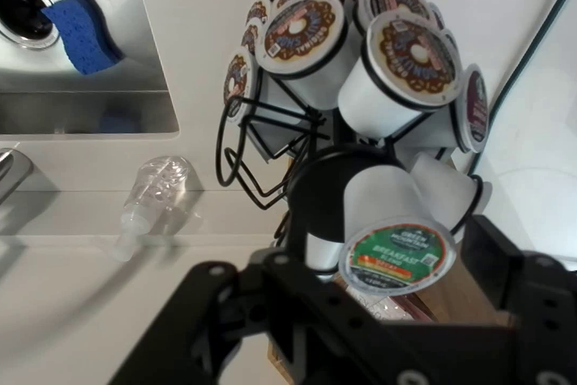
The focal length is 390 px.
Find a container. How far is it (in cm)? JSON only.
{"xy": [402, 83], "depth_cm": 16.4}
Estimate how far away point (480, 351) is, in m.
0.087
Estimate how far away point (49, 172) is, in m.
0.639
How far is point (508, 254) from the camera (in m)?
0.128
